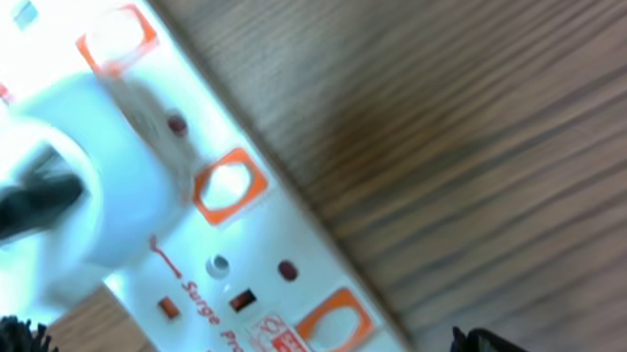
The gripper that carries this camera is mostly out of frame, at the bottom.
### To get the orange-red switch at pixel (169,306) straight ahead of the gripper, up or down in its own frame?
down

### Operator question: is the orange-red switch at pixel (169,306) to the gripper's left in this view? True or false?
True.

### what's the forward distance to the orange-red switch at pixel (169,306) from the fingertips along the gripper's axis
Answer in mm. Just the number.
38

